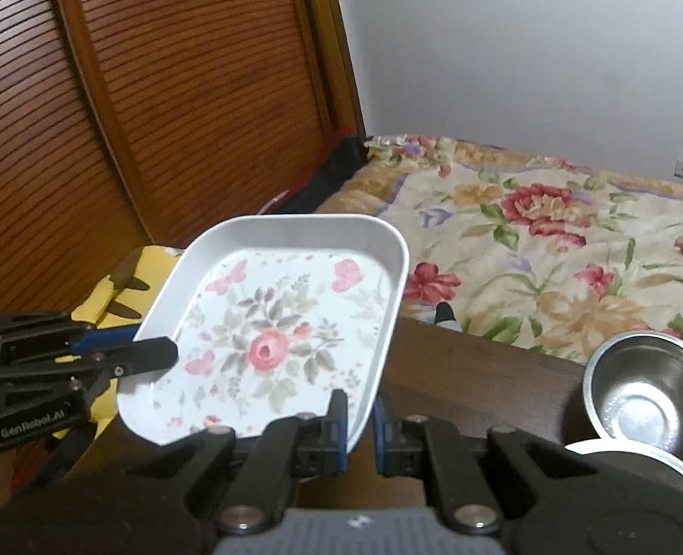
**I'd like the distance from the camera to the spot at (x=421, y=72).**
183.7 centimeters.

**distance from camera to the spot at (x=614, y=174)?**
100.5 centimeters.

**How far off is the spot at (x=119, y=163) from whoever took this picture?**
71.3 centimeters.

**Could you estimate how far the spot at (x=97, y=24) is from the camera?**
56.8 centimeters.

**between the spot at (x=412, y=282) and the spot at (x=249, y=105) which is further from camera**
The spot at (x=249, y=105).

**The spot at (x=618, y=140) — depth?**
145.3 centimeters.

**What's the as-the-crow-flies distance from the spot at (x=249, y=105) to the spot at (x=412, y=282)?**
63.6 centimeters.

